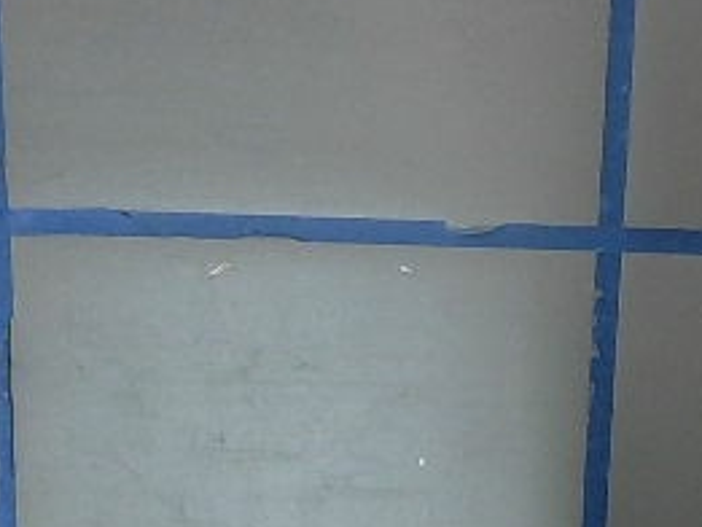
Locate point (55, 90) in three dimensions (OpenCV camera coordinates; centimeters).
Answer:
(-11.3, -6.6, 50.5)

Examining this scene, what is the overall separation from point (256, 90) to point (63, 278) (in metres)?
0.11

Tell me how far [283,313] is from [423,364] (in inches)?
2.32

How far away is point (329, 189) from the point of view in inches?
19.46

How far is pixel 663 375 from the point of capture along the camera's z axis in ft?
1.58

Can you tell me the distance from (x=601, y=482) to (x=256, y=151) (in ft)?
0.62

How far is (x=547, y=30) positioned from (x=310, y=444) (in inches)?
7.33

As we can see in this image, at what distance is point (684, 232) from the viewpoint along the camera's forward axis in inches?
18.89

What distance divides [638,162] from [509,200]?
5.2 cm

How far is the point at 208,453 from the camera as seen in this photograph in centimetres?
50.4

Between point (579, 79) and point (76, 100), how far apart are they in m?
0.19

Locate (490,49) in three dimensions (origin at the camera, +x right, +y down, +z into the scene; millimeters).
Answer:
(54, -81, 485)

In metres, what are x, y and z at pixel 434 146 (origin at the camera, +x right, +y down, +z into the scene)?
(0.033, -0.045, 0.489)

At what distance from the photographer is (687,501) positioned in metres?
0.48

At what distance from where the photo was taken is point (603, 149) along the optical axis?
0.48 metres

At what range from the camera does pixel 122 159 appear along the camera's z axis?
0.50m

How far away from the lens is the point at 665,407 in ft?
1.58

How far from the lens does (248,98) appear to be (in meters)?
0.50
